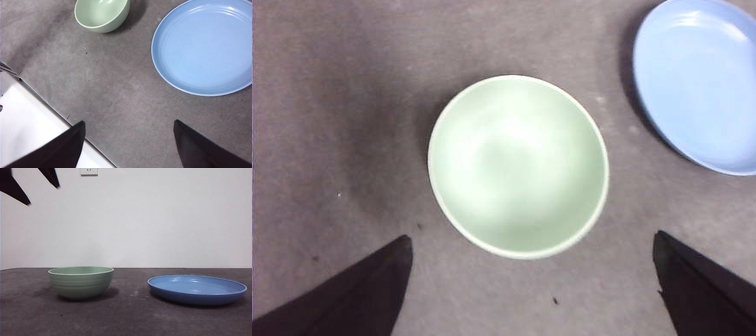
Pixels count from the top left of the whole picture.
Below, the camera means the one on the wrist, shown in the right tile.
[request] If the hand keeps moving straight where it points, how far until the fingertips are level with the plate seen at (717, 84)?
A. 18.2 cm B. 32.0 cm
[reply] B
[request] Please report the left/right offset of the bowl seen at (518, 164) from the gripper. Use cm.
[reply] 1.4 cm left.
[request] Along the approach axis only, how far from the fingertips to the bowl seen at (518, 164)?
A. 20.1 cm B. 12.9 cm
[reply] A
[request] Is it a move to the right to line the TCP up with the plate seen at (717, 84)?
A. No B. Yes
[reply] B
